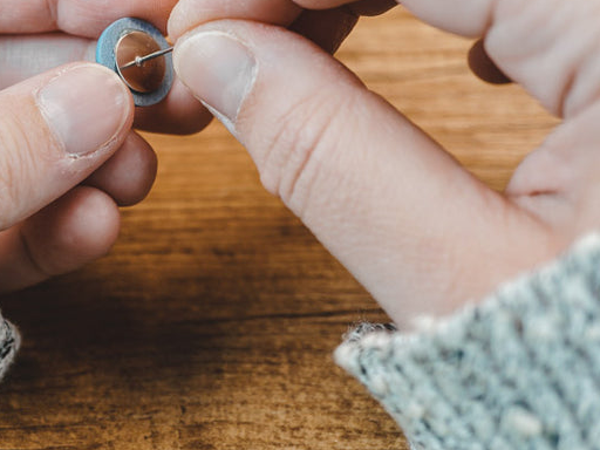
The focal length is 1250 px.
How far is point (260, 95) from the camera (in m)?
0.138
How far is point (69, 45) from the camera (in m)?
0.177
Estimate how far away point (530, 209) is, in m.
0.126
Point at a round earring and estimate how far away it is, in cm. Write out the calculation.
Pixel: (137, 59)
Edge pixels: (114, 21), (164, 97)
Size in pixels = √((164 - 114)² + (97 - 21)²) = 91 px
Actual size ≈ 1.2 cm
Depth = focal length · actual size / size in pixels = 1250 · 1.2 / 91 = 16.5 cm
